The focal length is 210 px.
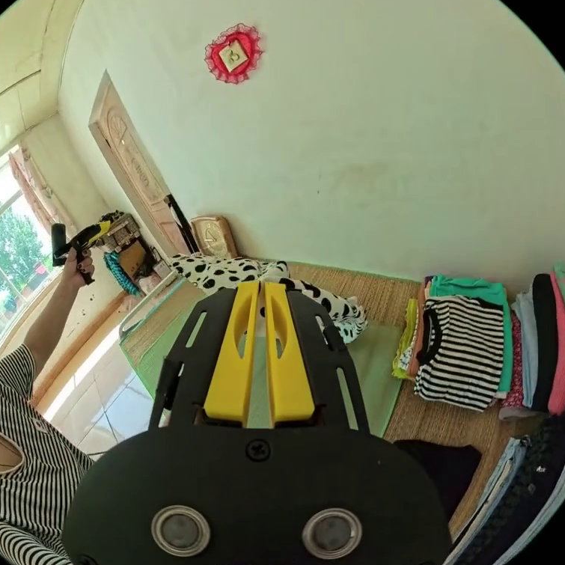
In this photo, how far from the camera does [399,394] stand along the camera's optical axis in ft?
1.860

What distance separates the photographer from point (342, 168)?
71.5 cm

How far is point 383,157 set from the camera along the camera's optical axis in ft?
1.999

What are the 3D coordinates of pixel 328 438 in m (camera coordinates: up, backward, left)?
(-0.042, -0.047, -0.014)

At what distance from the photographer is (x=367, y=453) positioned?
0.044 m

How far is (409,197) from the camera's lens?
0.650 meters

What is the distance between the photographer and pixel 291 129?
0.693 meters

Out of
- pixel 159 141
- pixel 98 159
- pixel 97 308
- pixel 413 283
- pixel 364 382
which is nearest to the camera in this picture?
pixel 364 382

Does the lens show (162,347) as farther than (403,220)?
Yes

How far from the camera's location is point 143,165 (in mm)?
1414

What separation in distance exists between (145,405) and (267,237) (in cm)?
165.9

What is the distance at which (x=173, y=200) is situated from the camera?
142.9 cm

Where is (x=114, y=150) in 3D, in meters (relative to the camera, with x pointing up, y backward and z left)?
(1.438, -1.507, 1.734)

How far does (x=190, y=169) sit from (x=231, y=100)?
21.70 inches

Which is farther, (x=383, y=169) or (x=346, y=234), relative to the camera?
(x=346, y=234)

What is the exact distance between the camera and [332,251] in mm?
1030

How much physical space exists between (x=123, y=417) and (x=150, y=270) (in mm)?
1821

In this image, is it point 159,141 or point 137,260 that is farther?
point 137,260

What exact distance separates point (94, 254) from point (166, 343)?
2.496 metres

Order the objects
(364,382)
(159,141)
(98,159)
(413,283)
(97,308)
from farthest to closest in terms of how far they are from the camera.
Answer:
(97,308), (98,159), (159,141), (413,283), (364,382)

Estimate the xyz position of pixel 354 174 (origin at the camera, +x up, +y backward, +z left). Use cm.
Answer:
(40.0, -71.0, -27.5)

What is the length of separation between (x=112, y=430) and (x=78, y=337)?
6.418 feet

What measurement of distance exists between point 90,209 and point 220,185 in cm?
263.8
